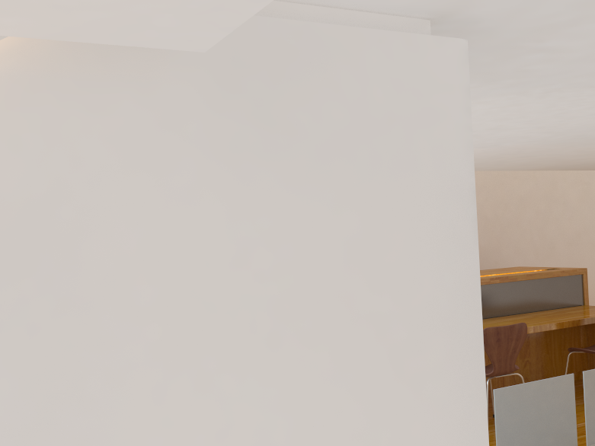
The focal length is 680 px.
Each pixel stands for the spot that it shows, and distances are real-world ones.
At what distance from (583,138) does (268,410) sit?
1.57 meters

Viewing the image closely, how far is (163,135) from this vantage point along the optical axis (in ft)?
1.80

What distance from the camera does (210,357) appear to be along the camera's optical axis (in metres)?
0.56

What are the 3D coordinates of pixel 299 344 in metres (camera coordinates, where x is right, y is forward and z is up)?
(0.00, 0.60, -0.11)

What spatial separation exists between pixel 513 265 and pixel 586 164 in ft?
19.3

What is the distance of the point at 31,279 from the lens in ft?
1.63

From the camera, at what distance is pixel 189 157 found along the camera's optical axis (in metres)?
0.56

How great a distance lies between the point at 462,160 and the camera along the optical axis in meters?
0.70

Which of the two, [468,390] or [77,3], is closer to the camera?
[77,3]

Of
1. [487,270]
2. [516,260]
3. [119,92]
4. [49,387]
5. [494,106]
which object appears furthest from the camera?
[516,260]

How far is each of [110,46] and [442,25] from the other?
1.27 feet

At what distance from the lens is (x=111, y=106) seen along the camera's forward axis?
0.53m

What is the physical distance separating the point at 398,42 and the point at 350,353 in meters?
0.30

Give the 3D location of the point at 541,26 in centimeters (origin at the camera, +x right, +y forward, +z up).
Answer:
(28, 78, 22)

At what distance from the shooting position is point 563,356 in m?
5.55

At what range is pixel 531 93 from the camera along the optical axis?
3.85 ft

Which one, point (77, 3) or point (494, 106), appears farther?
point (494, 106)

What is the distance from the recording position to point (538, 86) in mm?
1118

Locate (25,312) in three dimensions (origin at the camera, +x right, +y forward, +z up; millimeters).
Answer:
(-201, 495, -66)

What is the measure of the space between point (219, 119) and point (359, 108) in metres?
0.14

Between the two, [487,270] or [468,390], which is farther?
[487,270]

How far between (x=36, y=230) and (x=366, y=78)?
33 cm

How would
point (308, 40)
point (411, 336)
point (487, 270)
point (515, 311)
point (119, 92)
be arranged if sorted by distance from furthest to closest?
point (487, 270)
point (515, 311)
point (411, 336)
point (308, 40)
point (119, 92)
